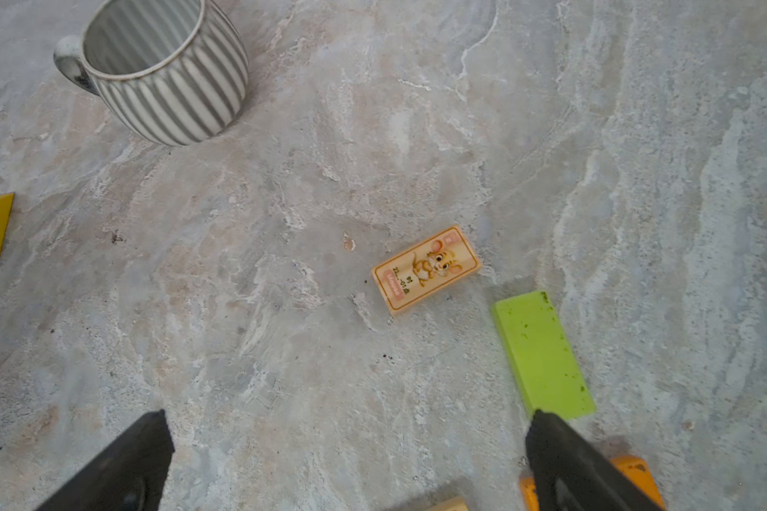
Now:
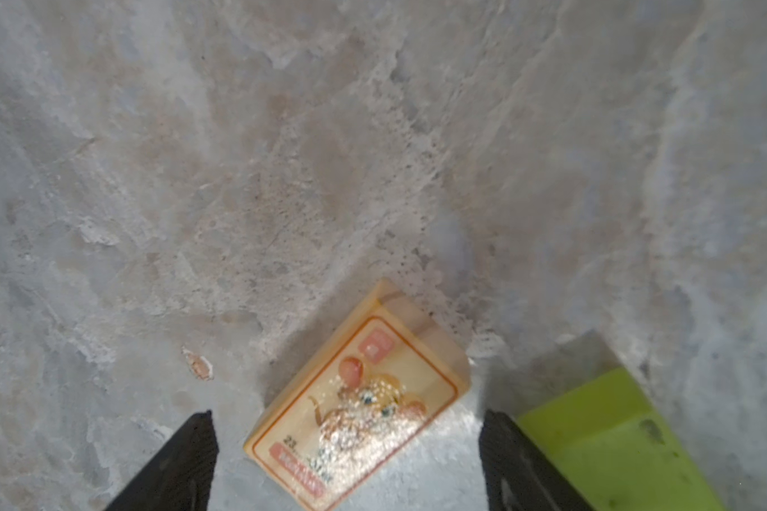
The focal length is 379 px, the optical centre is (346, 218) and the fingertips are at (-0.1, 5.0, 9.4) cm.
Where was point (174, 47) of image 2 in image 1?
[404, 129]
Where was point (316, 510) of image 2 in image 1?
[394, 307]
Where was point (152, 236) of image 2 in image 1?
[357, 183]
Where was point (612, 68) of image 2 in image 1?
[549, 191]
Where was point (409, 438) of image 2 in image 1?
[451, 279]
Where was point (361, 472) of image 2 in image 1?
[424, 291]
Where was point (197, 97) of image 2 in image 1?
[404, 146]
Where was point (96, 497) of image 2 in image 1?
[236, 301]
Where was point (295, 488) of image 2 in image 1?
[388, 294]
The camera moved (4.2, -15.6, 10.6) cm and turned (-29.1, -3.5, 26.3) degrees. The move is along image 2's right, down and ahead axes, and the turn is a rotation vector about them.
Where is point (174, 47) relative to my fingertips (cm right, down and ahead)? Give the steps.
Match in image 1: (404, 129)
Lens distortion: small
With the camera's turn undone = (404, 129) rotated by (29.1, 3.5, -26.3) degrees = (335, -153)
Disparity in y = -153 - 47 = -200 px
Pixels from centre = -153 - 218 = -371 px
Depth = (focal length × move down - pixels from centre × move ahead) / disparity = (379 × (-15.6) - (-371) × 10.6) / (-200) = (-5912.4 - (-3932.6)) / (-200) = -1979.8 / (-200) = 9.9 cm
Right of the camera ≈ -4.5 cm
Down from the camera ≈ -4.2 cm
From the fingertips = (right, down, depth) - fingertips = (-4.5, -4.2, 9.9) - (-0.1, 5.0, 9.4) = (-4.4, -9.2, 0.5) cm
If I closed now, would that point be between the fingertips? no
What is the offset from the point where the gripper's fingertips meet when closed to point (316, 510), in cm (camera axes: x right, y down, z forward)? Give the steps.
Match in image 1: (394, 307)
Lens distortion: small
With the camera's turn undone = (394, 307) rotated by (29.1, 3.5, -26.3) degrees = (410, 79)
Disparity in y = 79 - 510 = -431 px
Pixels from centre = 79 - 218 = -139 px
Depth = (focal length × move down - pixels from centre × move ahead) / disparity = (379 × (-15.6) - (-139) × 10.6) / (-431) = (-5912.4 - (-1473.4)) / (-431) = -4439 / (-431) = 10.3 cm
Right of the camera ≈ -0.8 cm
Down from the camera ≈ 7.4 cm
From the fingertips = (right, down, depth) - fingertips = (-0.8, 7.4, 10.3) - (-0.1, 5.0, 9.4) = (-0.7, 2.4, 0.9) cm
If I closed now, would that point be between the fingertips? no
